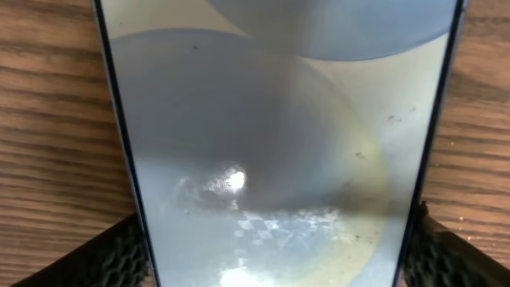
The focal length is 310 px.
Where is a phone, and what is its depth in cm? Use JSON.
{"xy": [279, 48], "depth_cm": 6.1}
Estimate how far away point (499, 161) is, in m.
0.09
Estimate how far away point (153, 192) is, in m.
0.08
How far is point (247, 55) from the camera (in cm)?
6.2
